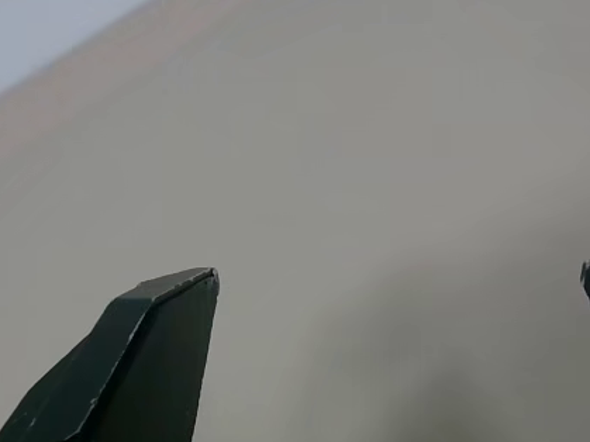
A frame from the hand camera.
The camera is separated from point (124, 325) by 7.3 cm.
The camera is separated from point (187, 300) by 8.8 cm.
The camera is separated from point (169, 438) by 7.8 cm.
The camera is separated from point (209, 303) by 10.0 cm.
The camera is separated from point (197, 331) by 9.4 cm.
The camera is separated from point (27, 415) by 6.2 cm.
